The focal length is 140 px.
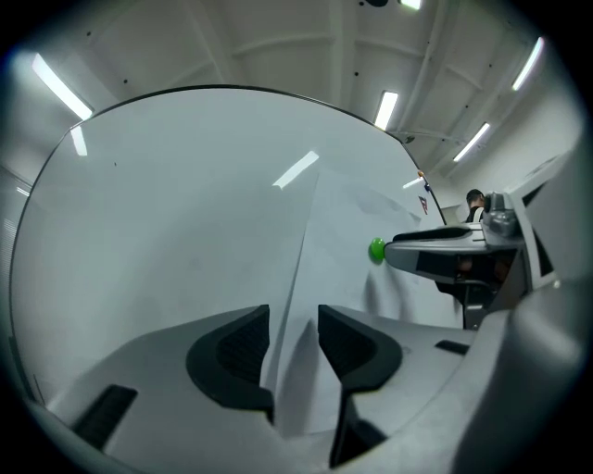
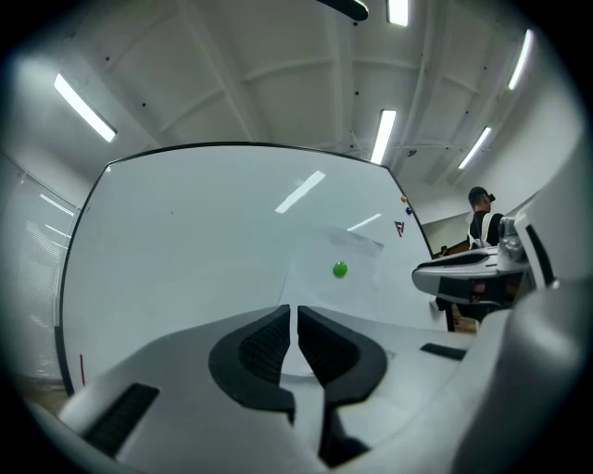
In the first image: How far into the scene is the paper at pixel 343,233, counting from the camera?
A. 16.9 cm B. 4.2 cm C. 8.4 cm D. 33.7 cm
A. 16.9 cm
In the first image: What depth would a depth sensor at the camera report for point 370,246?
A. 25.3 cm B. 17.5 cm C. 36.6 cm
B. 17.5 cm
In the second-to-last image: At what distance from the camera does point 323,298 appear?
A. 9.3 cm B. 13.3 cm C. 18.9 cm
B. 13.3 cm
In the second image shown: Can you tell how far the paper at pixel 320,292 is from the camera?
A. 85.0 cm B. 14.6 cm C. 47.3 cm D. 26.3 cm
D. 26.3 cm
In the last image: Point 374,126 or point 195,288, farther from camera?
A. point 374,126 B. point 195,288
A. point 374,126
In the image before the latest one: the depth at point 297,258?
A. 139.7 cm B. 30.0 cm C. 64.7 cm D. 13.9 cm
D. 13.9 cm
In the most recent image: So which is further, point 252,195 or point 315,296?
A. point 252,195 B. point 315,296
A. point 252,195
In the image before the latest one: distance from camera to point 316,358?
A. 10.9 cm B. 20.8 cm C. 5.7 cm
A. 10.9 cm
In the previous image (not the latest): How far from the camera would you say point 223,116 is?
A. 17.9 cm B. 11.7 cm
A. 17.9 cm
